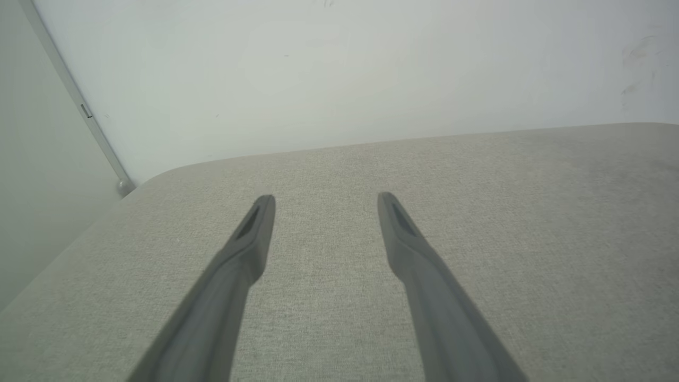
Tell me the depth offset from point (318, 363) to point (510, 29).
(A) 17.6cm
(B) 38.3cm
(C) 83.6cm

B

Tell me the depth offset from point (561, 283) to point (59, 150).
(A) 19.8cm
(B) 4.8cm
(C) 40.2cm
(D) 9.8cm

C

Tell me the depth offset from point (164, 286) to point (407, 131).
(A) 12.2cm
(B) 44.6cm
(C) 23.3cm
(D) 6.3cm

B

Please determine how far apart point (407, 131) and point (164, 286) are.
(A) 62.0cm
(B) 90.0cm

A

